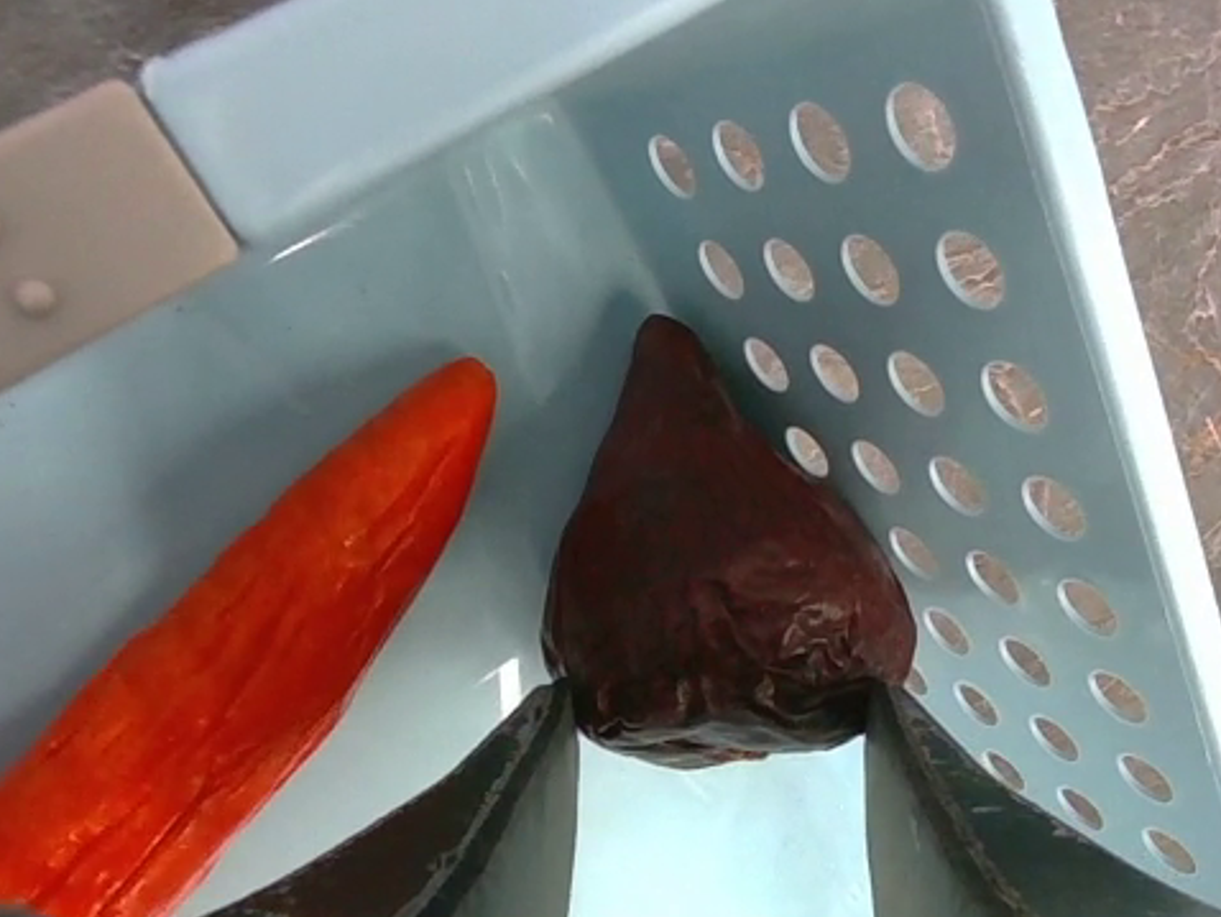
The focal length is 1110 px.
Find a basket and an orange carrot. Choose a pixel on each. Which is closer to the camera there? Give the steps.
Basket: at (514, 151), depth ≈ 15.0 cm
Orange carrot: at (85, 841), depth ≈ 12.3 cm
Comparison: 12.3 < 15.0
Closer to the camera: orange carrot
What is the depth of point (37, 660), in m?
0.14
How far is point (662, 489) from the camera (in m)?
0.14
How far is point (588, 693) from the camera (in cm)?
13.5
